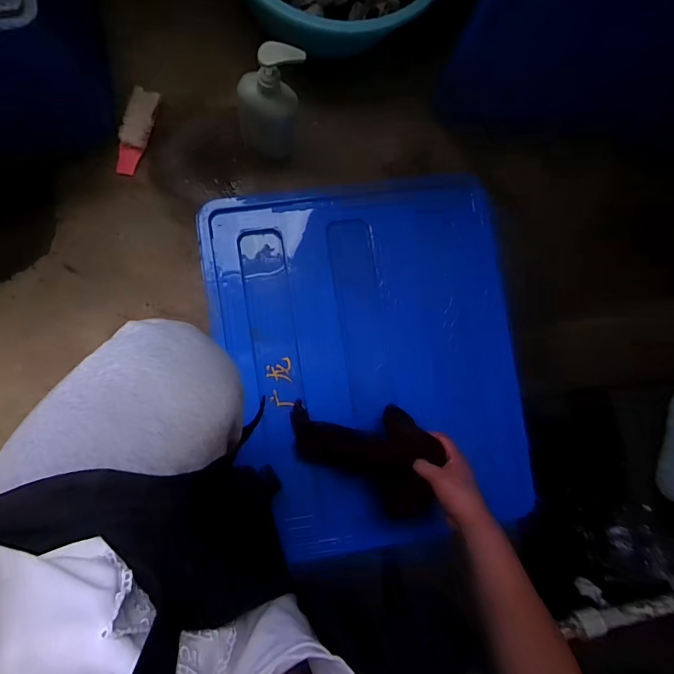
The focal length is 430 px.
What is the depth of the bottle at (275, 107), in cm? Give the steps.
Edges: (278, 41), (259, 154)
Actual span across the view ~ 16.8 cm
Span in the image = sqrt((278 - 259)**2 + (154 - 41)**2) = 115 px
Distance from the camera = focal length * actual span / span in the image = 430 * 16.8 / 115 = 62.8 cm
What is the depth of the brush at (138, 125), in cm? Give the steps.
Edges: (148, 91), (121, 175)
Actual span across the view ~ 14.4 cm
Span in the image = sqrt((148 - 121)**2 + (175 - 91)**2) = 88 px
Distance from the camera = focal length * actual span / span in the image = 430 * 14.4 / 88 = 70.4 cm
